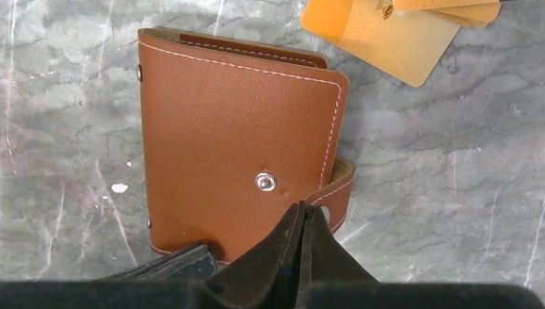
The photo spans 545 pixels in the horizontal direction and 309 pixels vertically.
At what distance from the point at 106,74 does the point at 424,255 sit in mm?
168

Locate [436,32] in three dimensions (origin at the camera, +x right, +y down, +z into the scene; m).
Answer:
(0.061, -0.046, 0.147)

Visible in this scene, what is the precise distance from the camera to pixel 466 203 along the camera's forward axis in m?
0.180

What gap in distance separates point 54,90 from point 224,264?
0.107 m

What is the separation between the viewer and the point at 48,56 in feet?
0.588

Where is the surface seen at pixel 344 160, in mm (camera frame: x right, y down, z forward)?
(32, 3, 175)

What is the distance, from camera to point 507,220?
181 millimetres

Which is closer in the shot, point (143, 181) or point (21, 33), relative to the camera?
point (21, 33)

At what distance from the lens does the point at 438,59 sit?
0.151 metres

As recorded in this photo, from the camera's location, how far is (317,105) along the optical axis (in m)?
0.148

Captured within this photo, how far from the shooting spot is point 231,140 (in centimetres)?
16.4

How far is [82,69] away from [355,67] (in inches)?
4.44

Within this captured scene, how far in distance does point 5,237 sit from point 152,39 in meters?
0.151

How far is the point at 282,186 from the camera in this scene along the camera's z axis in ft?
0.555

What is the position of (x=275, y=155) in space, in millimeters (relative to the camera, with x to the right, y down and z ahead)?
(2, 1, 163)

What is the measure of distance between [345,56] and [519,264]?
0.137m

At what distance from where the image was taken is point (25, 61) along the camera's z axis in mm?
182

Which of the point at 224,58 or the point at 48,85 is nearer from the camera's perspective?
the point at 224,58

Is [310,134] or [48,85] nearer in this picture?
[310,134]

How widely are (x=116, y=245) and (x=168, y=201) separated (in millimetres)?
57

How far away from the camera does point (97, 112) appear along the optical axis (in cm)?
18.8

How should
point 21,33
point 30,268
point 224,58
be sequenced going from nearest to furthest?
point 224,58, point 21,33, point 30,268

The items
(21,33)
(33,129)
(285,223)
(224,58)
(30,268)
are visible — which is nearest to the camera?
(285,223)
